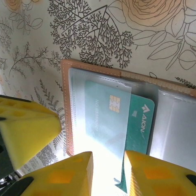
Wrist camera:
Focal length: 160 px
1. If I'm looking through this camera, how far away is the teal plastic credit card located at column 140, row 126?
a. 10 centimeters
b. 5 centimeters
a
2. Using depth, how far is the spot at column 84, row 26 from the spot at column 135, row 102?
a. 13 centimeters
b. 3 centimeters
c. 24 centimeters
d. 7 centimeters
d
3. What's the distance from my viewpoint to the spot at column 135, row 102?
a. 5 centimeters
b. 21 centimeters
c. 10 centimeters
c
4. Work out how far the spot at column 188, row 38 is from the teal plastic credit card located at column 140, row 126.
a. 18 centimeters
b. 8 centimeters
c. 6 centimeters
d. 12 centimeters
c
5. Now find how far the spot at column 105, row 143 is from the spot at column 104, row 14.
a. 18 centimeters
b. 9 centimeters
b
